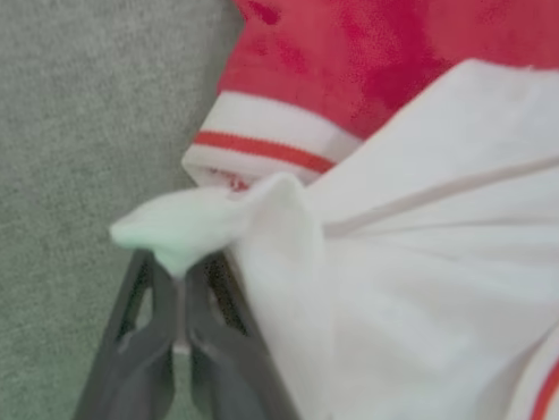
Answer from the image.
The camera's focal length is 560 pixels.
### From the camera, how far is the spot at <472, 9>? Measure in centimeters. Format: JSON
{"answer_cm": 15.5}

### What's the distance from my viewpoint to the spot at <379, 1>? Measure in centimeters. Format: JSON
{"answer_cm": 15.1}

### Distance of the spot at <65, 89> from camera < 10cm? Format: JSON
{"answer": false}

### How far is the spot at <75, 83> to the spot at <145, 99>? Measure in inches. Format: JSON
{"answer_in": 0.7}

